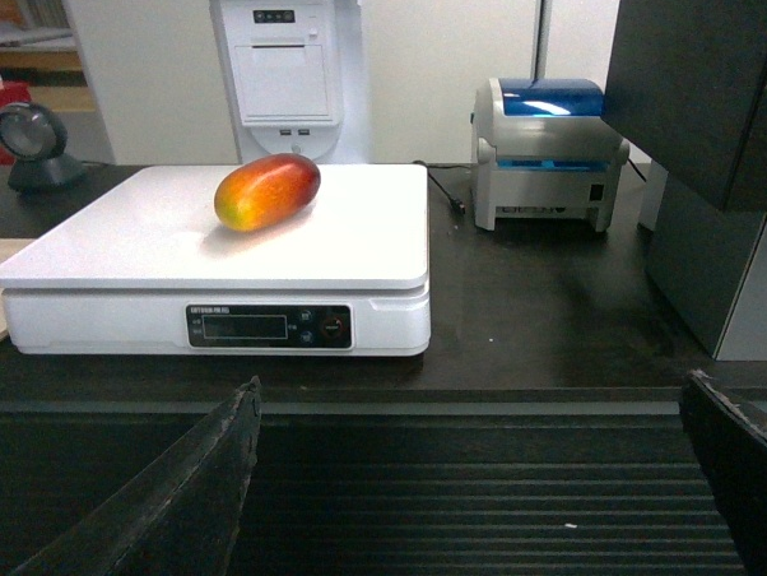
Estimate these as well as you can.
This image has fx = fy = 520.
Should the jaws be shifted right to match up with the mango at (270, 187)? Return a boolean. False
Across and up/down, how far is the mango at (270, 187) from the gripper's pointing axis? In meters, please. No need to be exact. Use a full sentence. The alignment correction needed for the mango at (270, 187) in the end effector's frame is 0.14 m left and 0.08 m down.
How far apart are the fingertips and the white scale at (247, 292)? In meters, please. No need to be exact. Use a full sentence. The gap between the jaw tips and the white scale at (247, 292) is about 0.33 m.
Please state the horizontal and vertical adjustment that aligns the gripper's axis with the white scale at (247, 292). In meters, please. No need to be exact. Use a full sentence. The sideways and vertical offset from the gripper's axis to the white scale at (247, 292) is 0.14 m left and 0.14 m down.
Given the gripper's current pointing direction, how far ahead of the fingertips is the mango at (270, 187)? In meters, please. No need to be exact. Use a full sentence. The forward distance from the fingertips along the approach axis to the mango at (270, 187) is 0.35 m.
